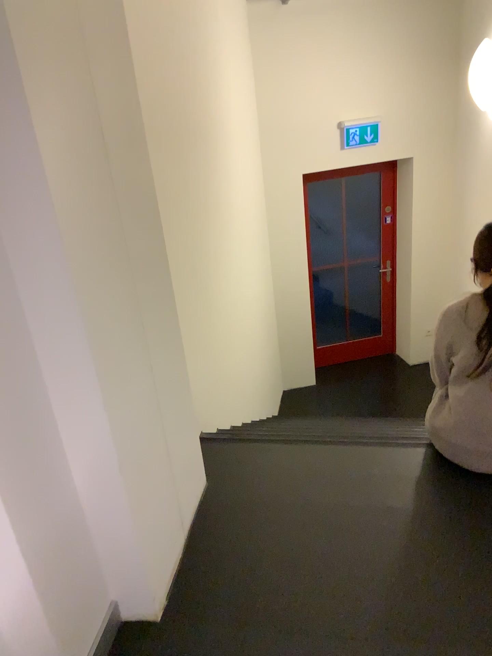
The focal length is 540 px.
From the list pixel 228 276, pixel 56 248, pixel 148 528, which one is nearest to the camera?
pixel 56 248

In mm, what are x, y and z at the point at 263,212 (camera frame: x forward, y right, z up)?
(4625, 162, 919)

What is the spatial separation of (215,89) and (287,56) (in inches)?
61.6

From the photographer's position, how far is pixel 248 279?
3992mm

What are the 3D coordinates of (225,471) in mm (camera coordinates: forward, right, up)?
(2098, -75, -581)

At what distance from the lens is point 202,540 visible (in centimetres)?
177

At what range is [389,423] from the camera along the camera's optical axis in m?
2.25

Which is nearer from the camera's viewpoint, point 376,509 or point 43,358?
point 43,358

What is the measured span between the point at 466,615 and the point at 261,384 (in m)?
2.79

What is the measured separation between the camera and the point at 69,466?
133 cm

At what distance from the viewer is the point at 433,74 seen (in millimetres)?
4516

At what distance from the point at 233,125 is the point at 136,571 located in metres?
2.88

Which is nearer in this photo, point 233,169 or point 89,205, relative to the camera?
point 89,205

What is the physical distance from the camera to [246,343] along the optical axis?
3.83 m

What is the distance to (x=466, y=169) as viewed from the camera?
14.4ft

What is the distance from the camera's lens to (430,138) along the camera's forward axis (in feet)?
15.3

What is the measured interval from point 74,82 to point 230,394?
7.32 feet

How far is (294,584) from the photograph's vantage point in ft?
5.23

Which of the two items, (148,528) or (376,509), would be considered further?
(376,509)

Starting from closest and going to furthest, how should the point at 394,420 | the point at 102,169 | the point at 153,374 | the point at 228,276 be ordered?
the point at 102,169
the point at 153,374
the point at 394,420
the point at 228,276

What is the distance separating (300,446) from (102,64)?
1.55 meters

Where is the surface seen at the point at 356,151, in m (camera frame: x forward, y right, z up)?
(4.70, 0.96, 1.47)

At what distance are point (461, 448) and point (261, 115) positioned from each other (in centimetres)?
339
